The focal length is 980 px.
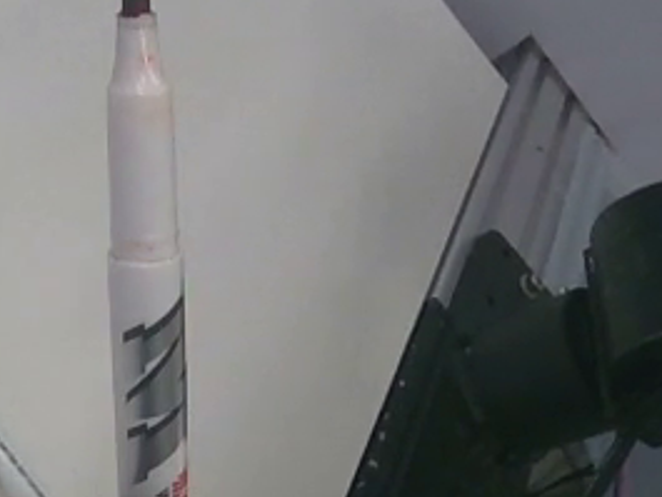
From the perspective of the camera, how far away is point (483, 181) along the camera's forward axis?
0.560 meters

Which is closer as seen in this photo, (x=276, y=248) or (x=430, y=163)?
(x=276, y=248)

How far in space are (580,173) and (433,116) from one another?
0.470 ft

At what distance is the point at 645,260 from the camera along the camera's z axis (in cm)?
37.6

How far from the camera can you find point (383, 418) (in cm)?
41.2

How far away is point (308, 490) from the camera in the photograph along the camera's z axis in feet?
1.187

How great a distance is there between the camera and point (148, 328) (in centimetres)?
11.8

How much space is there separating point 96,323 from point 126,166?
0.713 ft

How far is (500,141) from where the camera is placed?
59.4 centimetres

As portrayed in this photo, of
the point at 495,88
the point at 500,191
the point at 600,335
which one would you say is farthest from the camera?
the point at 495,88

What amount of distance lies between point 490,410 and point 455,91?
0.224 m

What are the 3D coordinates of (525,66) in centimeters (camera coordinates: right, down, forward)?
(12.3, -11.5, 66.0)

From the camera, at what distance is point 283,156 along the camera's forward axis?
17.31 inches

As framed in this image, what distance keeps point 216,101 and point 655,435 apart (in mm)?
224

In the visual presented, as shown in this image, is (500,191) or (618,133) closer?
(500,191)

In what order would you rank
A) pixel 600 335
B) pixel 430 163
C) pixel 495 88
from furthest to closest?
pixel 495 88, pixel 430 163, pixel 600 335

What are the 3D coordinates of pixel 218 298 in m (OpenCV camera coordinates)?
(-0.043, 0.019, 0.371)

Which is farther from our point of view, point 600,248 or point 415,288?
point 415,288

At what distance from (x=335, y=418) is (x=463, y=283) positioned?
0.129 meters

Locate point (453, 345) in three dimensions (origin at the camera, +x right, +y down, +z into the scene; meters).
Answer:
(0.056, 0.046, 0.457)

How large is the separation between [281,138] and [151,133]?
1.085ft

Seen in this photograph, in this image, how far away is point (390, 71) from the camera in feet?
1.773

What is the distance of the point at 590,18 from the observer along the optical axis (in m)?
0.656
